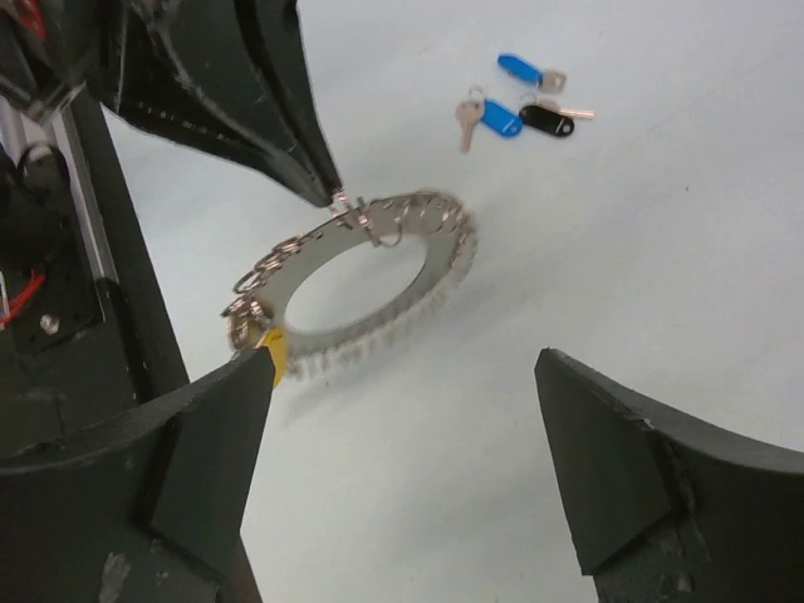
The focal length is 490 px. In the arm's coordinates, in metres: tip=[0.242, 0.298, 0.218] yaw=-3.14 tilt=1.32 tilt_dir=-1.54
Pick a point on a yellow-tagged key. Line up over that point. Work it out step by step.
Yellow-tagged key: pixel (278, 336)
Spot straight below the gripper: (446, 452)
Offset right in the image: about -0.069 m
Offset up in the image: about 0.037 m
Image right, in the arm's axes = (cos(yaw), sin(yaw)) = (cos(-3.14), sin(-3.14)) = (-1.000, -0.002)
Image up, in the arm's axes = (-sin(yaw), cos(yaw)) = (0.002, -1.000)
Move = offset right * image right + offset up * image up = -0.069 * (-1.000, -0.002) + 0.037 * (0.002, -1.000) = (0.069, -0.037) m
Target = tip + move = (0.242, 0.298) + (0.069, -0.037) = (0.311, 0.261) m
Distance to move = sqrt(0.069^2 + (-0.037)^2) = 0.078 m
Lined up before the move (within 0.02 m)? 0.078 >= 0.02, so no
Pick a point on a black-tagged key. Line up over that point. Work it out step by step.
Black-tagged key: pixel (537, 118)
Spot straight below the gripper: (446, 452)
Offset right in the image: about 0.088 m
Offset up in the image: about 0.269 m
Image right, in the arm's axes = (cos(yaw), sin(yaw)) = (cos(-3.14), sin(-3.14)) = (-1.000, -0.002)
Image up, in the arm's axes = (-sin(yaw), cos(yaw)) = (0.002, -1.000)
Move = offset right * image right + offset up * image up = 0.088 * (-1.000, -0.002) + 0.269 * (0.002, -1.000) = (-0.087, -0.269) m
Target = tip + move = (0.242, 0.298) + (-0.087, -0.269) = (0.155, 0.029) m
Distance to move = sqrt((-0.087)^2 + (-0.269)^2) = 0.283 m
Lined up before the move (within 0.02 m)? 0.283 >= 0.02, so no
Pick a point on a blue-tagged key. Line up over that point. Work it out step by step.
Blue-tagged key: pixel (550, 81)
Spot straight below the gripper: (446, 452)
Offset right in the image: about 0.104 m
Offset up in the image: about 0.311 m
Image right, in the arm's axes = (cos(yaw), sin(yaw)) = (cos(-3.14), sin(-3.14)) = (-1.000, -0.002)
Image up, in the arm's axes = (-sin(yaw), cos(yaw)) = (0.002, -1.000)
Move = offset right * image right + offset up * image up = 0.104 * (-1.000, -0.002) + 0.311 * (0.002, -1.000) = (-0.103, -0.311) m
Target = tip + move = (0.242, 0.298) + (-0.103, -0.311) = (0.139, -0.013) m
Distance to move = sqrt((-0.103)^2 + (-0.311)^2) = 0.328 m
Lined up before the move (within 0.02 m)? 0.328 >= 0.02, so no
